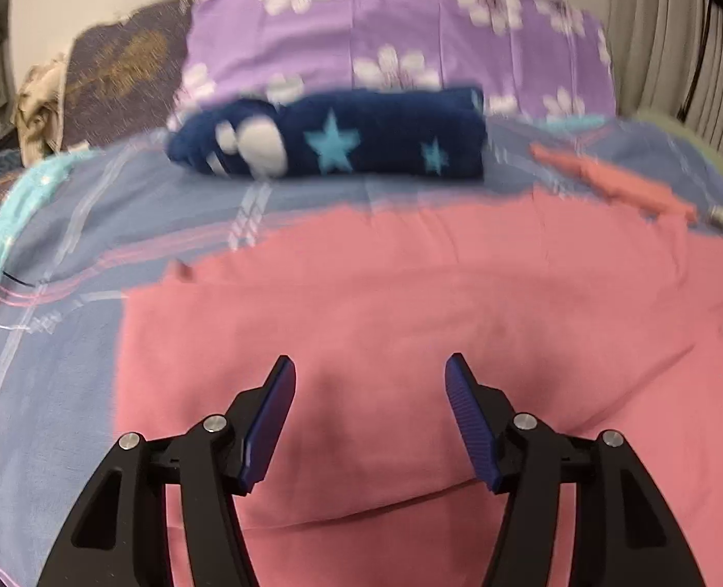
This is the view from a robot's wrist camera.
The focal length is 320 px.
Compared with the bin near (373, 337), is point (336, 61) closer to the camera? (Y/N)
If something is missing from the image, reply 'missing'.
missing

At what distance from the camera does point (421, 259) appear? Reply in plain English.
It's about 0.195 m away.

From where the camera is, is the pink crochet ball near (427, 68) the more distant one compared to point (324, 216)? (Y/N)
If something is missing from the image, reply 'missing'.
missing

